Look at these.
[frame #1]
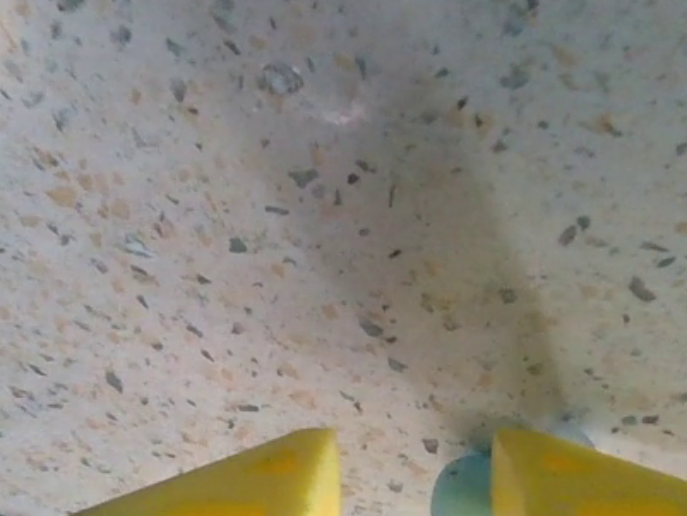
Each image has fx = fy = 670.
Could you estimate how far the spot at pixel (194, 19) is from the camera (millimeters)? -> Depth: 82 mm.
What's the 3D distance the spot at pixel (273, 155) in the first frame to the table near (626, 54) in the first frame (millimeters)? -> 46 mm or so.
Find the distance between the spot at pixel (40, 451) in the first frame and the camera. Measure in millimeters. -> It's about 158 mm away.
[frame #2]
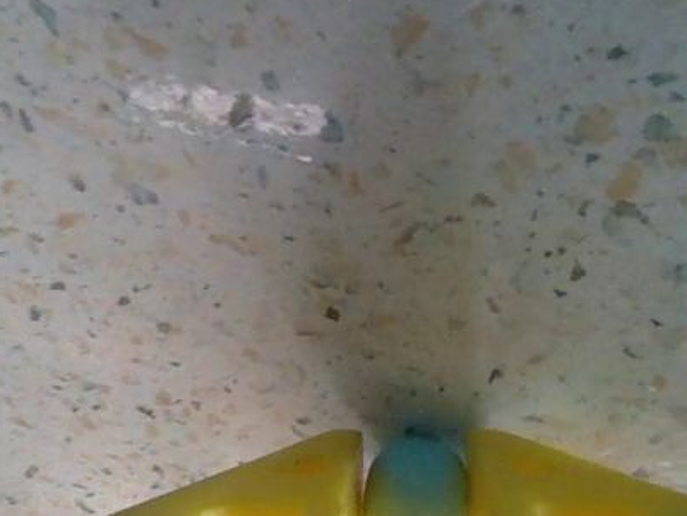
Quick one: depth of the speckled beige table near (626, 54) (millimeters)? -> I'd say 57 mm.
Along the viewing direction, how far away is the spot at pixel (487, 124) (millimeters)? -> Somewhere near 65 mm.
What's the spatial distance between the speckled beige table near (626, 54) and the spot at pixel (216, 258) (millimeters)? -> About 53 mm, straight-line.
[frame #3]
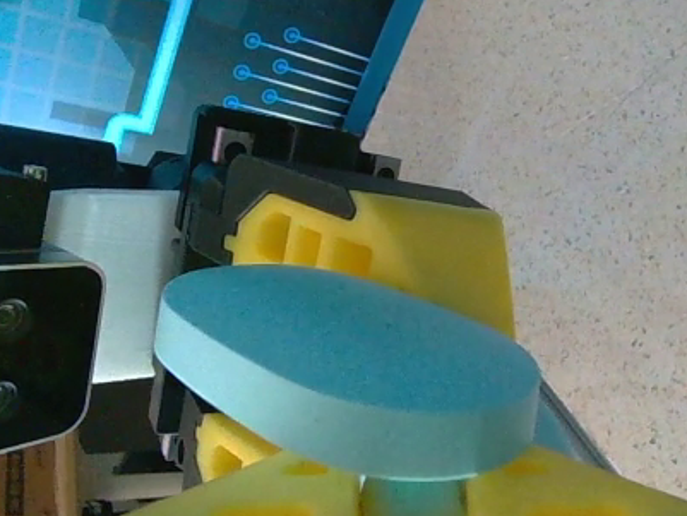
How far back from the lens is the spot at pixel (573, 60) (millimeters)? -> Depth: 472 mm.
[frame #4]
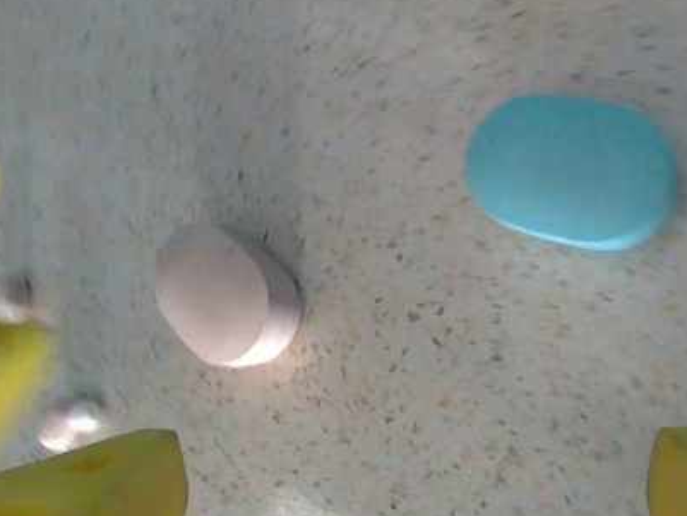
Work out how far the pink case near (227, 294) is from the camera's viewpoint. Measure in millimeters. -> Roughly 238 mm.
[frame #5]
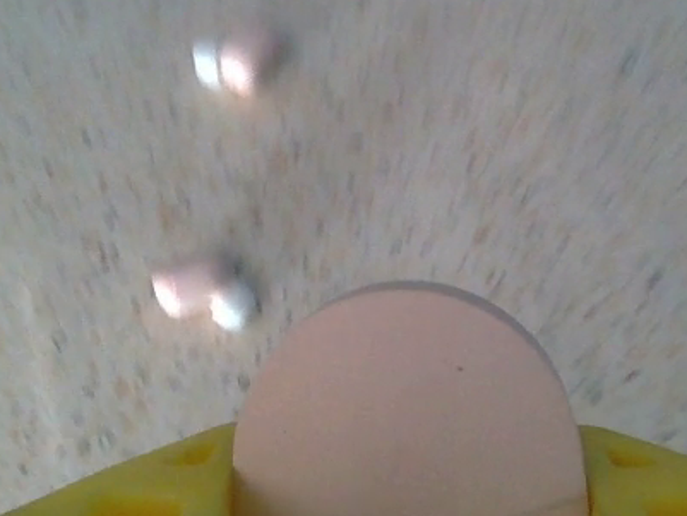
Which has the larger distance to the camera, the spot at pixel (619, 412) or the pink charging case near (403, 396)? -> I think the spot at pixel (619, 412).
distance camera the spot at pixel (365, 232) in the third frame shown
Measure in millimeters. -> It's about 124 mm away.
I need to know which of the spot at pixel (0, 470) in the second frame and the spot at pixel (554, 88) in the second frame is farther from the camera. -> The more distant is the spot at pixel (0, 470) in the second frame.
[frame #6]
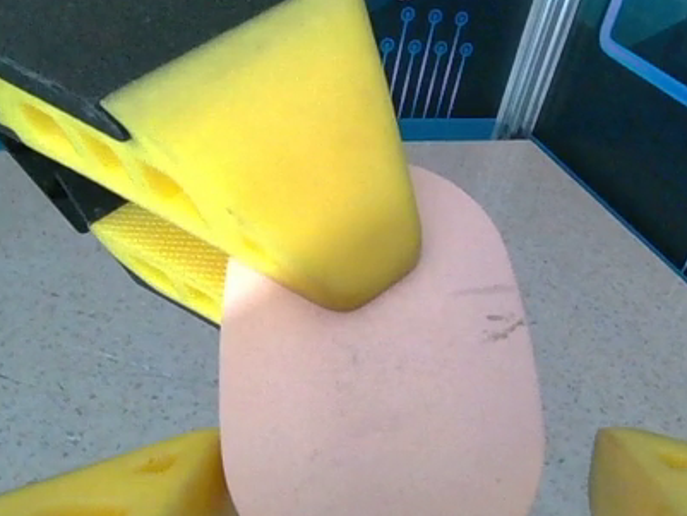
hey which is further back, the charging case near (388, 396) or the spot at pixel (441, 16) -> The spot at pixel (441, 16).
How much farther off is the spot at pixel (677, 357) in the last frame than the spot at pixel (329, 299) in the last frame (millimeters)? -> 473 mm behind.
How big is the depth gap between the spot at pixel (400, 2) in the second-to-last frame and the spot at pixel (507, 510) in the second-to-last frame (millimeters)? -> 150 mm farther.
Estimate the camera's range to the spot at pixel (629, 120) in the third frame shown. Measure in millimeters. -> Looks like 422 mm.
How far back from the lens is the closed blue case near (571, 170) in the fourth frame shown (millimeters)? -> It's 178 mm away.
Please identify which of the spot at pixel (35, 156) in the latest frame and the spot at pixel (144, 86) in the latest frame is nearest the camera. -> The spot at pixel (144, 86) in the latest frame sits closer.
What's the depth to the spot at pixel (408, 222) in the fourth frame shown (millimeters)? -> The camera is 232 mm from the spot at pixel (408, 222) in the fourth frame shown.
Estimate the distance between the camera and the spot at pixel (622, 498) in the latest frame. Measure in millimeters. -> 80 mm or so.
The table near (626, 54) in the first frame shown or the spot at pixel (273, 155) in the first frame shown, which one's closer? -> The table near (626, 54) in the first frame shown, it seems.
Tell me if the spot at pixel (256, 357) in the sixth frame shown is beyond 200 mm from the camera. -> No
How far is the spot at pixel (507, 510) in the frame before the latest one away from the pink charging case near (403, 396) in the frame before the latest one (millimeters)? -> They're about 15 mm apart.
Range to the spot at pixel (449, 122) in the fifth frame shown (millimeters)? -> 205 mm, roughly.
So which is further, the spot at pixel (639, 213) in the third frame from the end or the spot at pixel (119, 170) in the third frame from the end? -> The more distant is the spot at pixel (119, 170) in the third frame from the end.
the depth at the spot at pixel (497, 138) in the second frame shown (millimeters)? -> The camera is 65 mm from the spot at pixel (497, 138) in the second frame shown.
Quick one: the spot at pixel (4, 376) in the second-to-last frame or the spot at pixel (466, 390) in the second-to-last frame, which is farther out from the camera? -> The more distant is the spot at pixel (4, 376) in the second-to-last frame.
